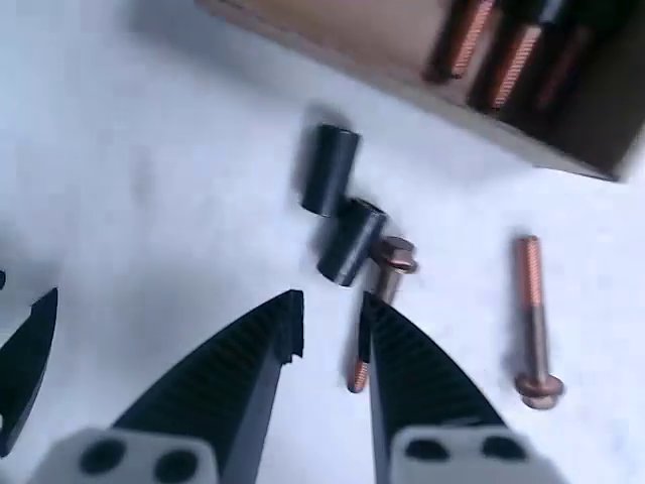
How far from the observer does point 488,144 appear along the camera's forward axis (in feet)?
0.61

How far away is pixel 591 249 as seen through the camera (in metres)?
0.19

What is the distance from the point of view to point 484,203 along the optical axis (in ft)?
0.63

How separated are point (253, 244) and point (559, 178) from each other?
132 mm

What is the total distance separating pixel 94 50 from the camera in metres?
0.18

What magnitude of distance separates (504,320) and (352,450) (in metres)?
0.10

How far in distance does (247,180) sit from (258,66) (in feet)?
0.15

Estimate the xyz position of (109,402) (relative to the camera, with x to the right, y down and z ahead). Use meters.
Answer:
(-0.110, 0.079, 0.226)

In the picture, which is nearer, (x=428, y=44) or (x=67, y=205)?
(x=428, y=44)

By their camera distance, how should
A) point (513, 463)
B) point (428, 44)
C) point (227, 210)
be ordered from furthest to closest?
point (227, 210), point (428, 44), point (513, 463)

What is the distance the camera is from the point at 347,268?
185mm

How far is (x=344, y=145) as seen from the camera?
6.74 inches

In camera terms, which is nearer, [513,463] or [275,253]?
[513,463]

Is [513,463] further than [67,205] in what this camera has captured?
No

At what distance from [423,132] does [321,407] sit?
136mm

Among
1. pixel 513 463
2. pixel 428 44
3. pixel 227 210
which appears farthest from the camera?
pixel 227 210

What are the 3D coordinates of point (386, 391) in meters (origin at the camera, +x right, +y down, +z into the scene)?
(0.011, 0.031, 0.094)

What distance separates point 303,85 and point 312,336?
11.1 cm

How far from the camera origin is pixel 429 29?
174 mm

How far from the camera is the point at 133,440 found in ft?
0.25

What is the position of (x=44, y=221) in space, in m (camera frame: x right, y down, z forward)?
(-0.129, -0.009, 0.205)

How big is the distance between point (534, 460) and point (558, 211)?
0.462 feet

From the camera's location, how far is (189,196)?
7.79 inches
